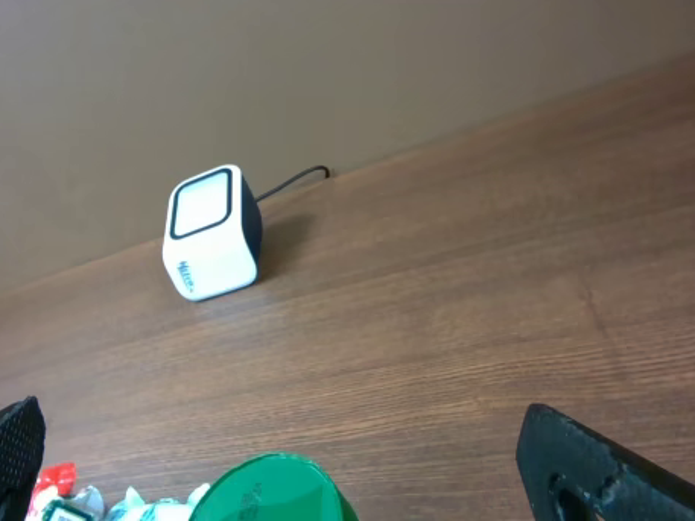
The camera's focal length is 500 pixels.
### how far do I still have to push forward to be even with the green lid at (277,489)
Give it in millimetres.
60 millimetres

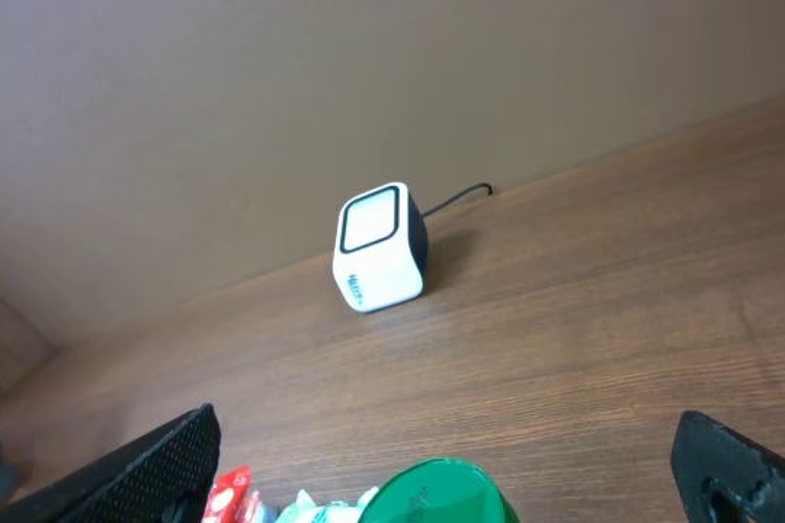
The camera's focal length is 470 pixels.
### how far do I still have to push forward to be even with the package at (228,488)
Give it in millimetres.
142 millimetres

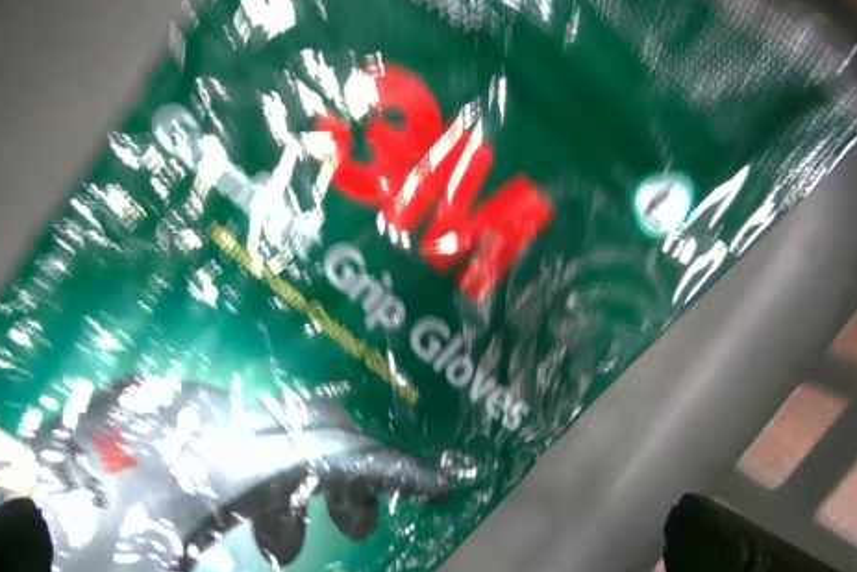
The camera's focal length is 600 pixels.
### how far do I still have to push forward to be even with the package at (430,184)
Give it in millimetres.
68 millimetres

